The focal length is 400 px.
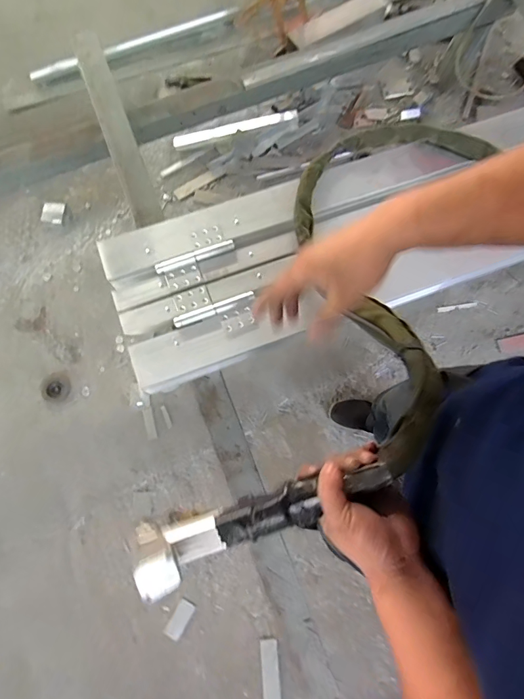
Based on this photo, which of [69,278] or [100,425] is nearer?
[100,425]

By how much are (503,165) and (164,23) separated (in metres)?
2.053

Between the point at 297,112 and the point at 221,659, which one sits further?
the point at 297,112

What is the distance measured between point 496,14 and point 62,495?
7.774ft

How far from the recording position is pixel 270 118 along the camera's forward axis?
175.4cm

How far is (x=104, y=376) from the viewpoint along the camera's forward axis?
143.2 centimetres

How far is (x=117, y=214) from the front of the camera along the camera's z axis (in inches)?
62.82

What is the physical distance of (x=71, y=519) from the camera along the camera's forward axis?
1314mm

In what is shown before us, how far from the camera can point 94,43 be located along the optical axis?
120.9cm

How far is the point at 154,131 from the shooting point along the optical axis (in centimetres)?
130.0

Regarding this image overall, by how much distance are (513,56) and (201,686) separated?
278.8 cm

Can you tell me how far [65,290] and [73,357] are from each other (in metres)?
0.263

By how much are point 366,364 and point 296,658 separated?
2.981ft

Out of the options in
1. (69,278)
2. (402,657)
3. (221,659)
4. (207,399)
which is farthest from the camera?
(69,278)

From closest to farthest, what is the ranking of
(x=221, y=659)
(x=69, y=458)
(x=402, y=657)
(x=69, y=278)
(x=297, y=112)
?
1. (x=402, y=657)
2. (x=221, y=659)
3. (x=69, y=458)
4. (x=69, y=278)
5. (x=297, y=112)

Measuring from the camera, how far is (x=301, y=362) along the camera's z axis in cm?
144.6

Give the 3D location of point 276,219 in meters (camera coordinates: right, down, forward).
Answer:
(0.034, -0.317, 0.982)

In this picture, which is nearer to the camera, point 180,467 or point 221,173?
point 180,467

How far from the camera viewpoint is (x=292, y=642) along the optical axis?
83.7cm

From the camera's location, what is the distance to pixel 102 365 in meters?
1.446

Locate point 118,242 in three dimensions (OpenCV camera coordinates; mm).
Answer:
(-338, -253, 953)

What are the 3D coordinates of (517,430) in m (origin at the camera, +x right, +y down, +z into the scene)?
(0.208, 0.066, 0.329)

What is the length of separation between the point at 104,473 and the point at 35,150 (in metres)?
1.046
